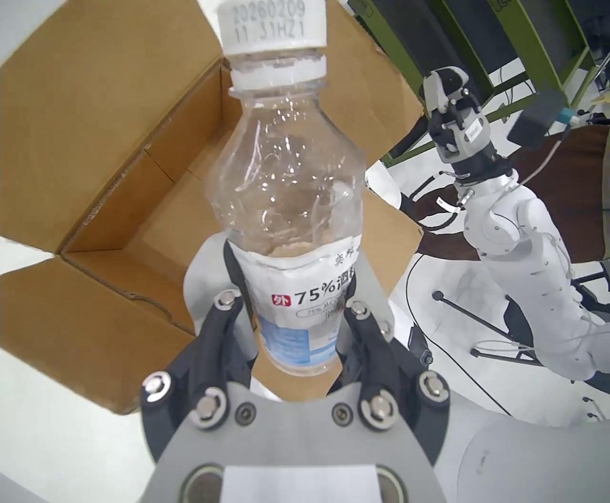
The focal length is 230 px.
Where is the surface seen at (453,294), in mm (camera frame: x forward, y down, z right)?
(1462, 268, 1031)

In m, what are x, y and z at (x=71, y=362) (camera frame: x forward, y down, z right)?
(0.156, 0.080, -0.167)

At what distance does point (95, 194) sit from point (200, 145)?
20.2cm

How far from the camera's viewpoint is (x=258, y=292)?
106 mm

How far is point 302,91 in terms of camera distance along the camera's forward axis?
73 millimetres

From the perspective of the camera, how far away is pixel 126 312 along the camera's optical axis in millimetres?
234

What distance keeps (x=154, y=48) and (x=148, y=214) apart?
24.3 cm

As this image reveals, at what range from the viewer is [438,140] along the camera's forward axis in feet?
1.01

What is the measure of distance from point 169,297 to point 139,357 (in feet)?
0.46

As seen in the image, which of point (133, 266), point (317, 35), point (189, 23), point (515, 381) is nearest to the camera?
point (317, 35)

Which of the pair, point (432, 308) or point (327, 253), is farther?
point (432, 308)

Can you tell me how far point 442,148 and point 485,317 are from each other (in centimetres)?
177.1

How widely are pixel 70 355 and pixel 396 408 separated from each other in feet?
0.74

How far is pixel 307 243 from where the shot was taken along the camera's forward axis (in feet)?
0.28

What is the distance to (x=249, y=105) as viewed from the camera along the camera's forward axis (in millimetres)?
77

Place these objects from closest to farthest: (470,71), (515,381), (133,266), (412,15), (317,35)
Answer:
(317,35), (133,266), (412,15), (470,71), (515,381)

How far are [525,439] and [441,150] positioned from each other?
1.513 feet

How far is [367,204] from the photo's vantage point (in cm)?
32.5

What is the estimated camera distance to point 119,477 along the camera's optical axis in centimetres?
38.9

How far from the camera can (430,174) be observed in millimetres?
1334

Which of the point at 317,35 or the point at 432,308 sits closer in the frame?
the point at 317,35

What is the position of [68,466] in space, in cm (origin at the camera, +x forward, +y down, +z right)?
(36.1, 39.7, -42.6)

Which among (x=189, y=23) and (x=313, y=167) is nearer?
(x=313, y=167)
